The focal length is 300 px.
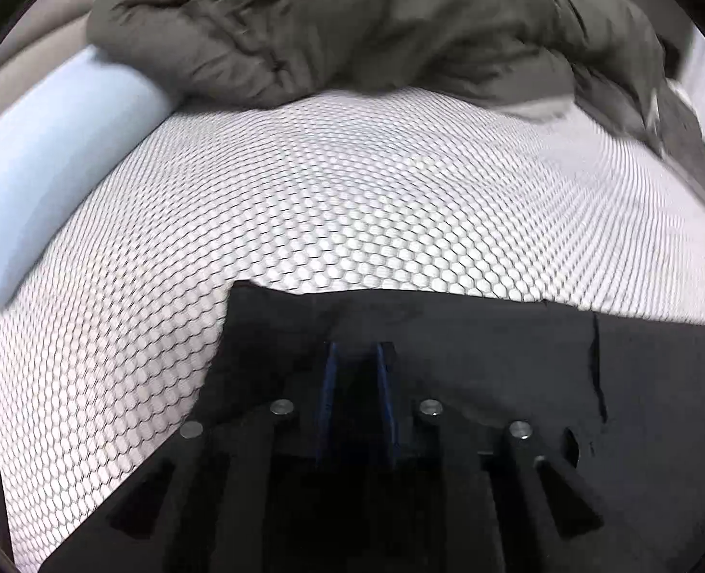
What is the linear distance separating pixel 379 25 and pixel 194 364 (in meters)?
0.386

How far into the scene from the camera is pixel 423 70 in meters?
0.301

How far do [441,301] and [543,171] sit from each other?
0.238 m

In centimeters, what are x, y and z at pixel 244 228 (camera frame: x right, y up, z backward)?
(-7.9, 4.2, -20.2)

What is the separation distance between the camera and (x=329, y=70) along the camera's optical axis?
0.978ft

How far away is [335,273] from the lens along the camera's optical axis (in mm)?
182

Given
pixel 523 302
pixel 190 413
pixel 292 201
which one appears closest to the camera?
pixel 190 413

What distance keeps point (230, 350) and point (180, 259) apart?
0.294ft

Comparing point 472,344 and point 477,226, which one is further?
point 477,226

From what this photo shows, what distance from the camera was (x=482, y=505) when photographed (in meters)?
0.042

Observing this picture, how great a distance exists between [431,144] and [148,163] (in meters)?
0.320

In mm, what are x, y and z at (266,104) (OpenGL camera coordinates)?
(-110, 231, -312)

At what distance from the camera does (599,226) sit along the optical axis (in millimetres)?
224

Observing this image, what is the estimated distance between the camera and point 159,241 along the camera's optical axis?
0.195 metres

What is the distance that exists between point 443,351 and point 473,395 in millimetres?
29

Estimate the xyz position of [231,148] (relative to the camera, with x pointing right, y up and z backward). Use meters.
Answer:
(-0.128, 0.145, -0.268)

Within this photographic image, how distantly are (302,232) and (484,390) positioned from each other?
153 millimetres

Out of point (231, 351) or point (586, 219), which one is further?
point (586, 219)

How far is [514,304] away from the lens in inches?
6.52

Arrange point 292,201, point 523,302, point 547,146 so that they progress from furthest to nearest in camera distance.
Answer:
point 547,146 → point 292,201 → point 523,302

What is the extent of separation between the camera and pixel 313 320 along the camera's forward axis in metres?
0.158

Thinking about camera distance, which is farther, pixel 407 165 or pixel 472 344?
pixel 407 165

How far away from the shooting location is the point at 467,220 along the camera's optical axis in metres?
0.213
